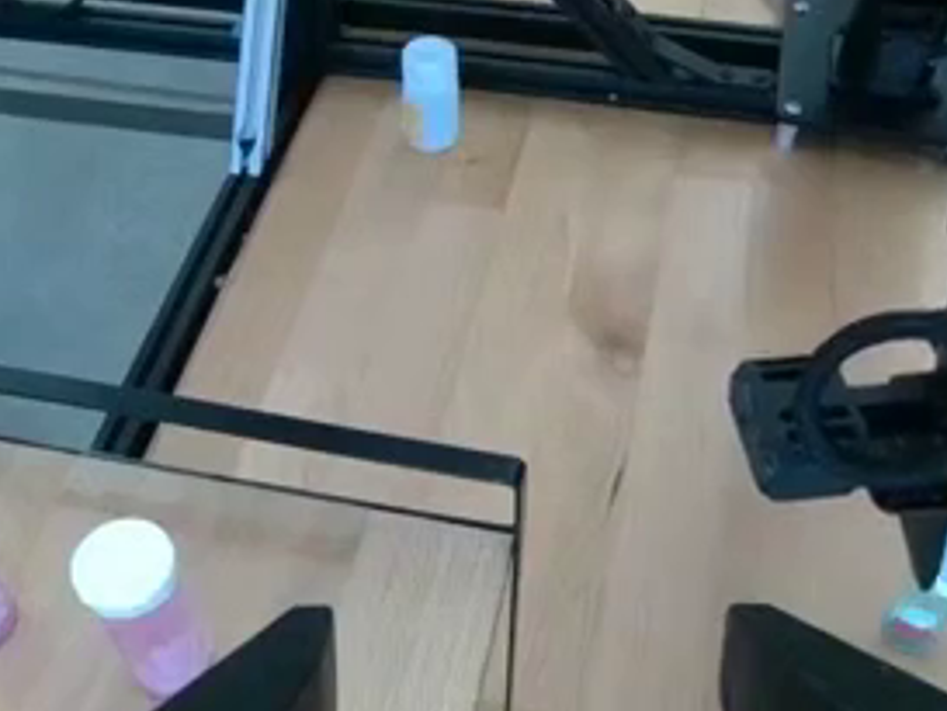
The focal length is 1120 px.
- Which is at a greater distance from the camera, the white bottle @ [431, 57] or the bottle cap @ [126, 553]? Reply in plain English.
- From the camera's viewpoint, the farther of the white bottle @ [431, 57] and the bottle cap @ [126, 553] is the white bottle.
- To pick up the bottle cap @ [126, 553], how wide is it across? Reply in plain English.
- In reality, the bottle cap @ [126, 553] is 1.1 inches wide.
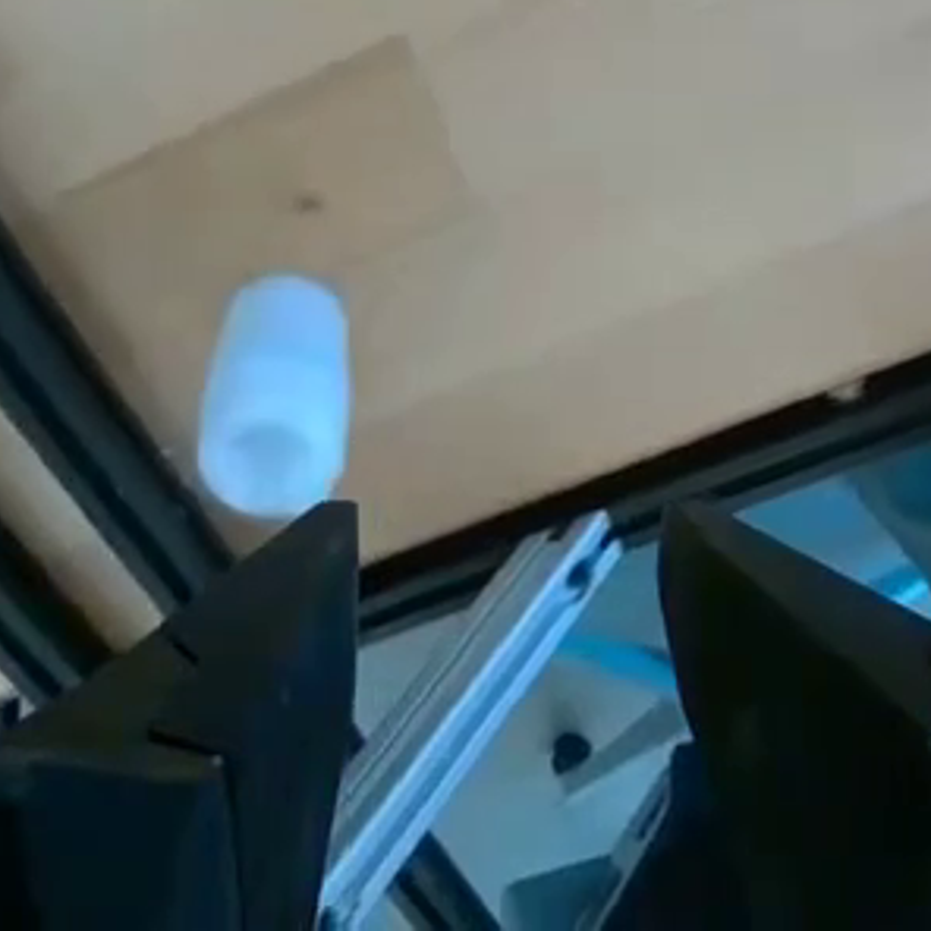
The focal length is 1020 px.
- To pick up the white bottle, how wide is it across? Reply in plain English.
- In reality, the white bottle is 1.2 inches wide.
